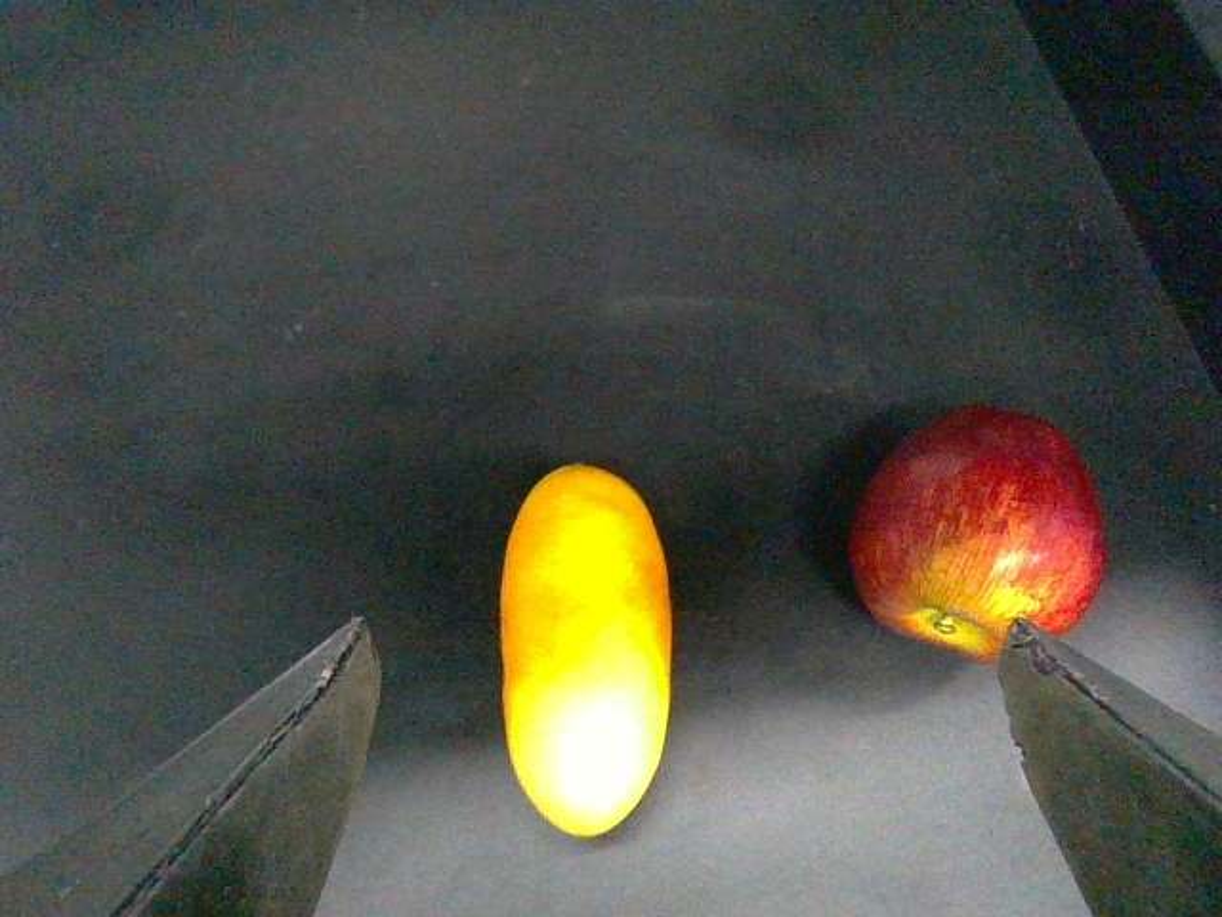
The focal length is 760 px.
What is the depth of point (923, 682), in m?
0.266
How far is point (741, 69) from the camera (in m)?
0.377
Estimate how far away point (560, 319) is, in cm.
32.9
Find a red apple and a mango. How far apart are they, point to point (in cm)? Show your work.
Red apple: at (978, 526), depth ≈ 22.3 cm
Mango: at (587, 648), depth ≈ 22.0 cm
Gap across the image ≈ 12.0 cm
Depth gap = 22.3 - 22.0 = 0.3 cm
Total distance = sqrt(gap across the image^2 + depth gap^2) = sqrt(12.0^2 + 0.3^2) = 12.0 cm
